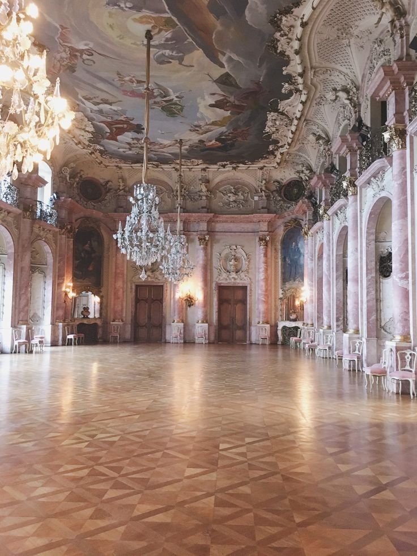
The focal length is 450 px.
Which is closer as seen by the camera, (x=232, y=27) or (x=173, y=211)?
(x=232, y=27)

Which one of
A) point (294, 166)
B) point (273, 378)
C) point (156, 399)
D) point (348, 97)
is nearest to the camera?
point (156, 399)

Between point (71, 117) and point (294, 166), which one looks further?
point (294, 166)

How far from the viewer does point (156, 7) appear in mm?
9945

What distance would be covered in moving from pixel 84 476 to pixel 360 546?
2251mm

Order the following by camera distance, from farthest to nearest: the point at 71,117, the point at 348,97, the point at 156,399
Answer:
the point at 348,97, the point at 156,399, the point at 71,117

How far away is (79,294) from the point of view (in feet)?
68.8

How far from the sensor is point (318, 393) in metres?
7.96

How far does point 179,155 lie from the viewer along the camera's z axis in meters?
18.7

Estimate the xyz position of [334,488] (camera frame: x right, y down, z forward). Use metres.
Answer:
(1.02, 1.70, 3.62)

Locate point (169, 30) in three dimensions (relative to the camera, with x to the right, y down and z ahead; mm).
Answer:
(-946, -5933, 10773)

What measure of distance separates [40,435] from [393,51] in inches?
392

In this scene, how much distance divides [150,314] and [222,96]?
36.8 feet

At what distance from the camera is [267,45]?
11141mm

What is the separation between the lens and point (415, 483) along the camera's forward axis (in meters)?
3.75

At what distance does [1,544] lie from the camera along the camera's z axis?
2.68m

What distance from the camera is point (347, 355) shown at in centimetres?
1084

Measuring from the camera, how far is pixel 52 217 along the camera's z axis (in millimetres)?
17938

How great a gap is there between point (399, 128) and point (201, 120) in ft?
29.1

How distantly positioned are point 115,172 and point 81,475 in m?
19.7

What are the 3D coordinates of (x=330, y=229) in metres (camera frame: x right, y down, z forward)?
(4.22, -1.66, 15.49)

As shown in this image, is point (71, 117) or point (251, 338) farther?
point (251, 338)

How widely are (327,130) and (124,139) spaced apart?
803 cm
